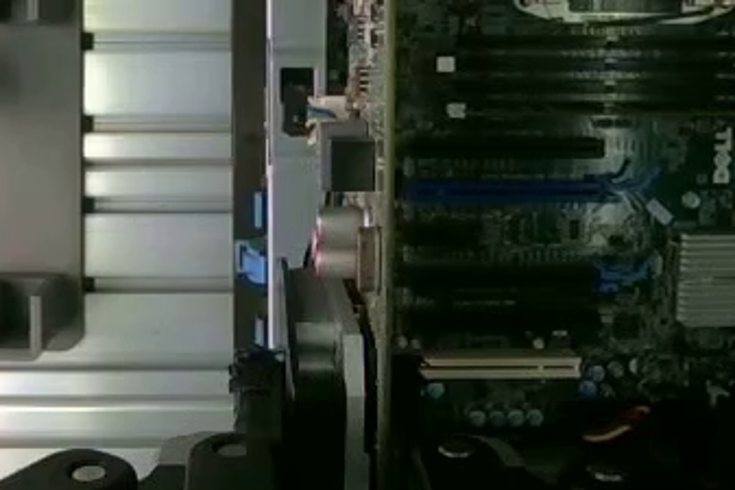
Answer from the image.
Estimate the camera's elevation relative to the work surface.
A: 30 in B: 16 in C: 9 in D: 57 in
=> B
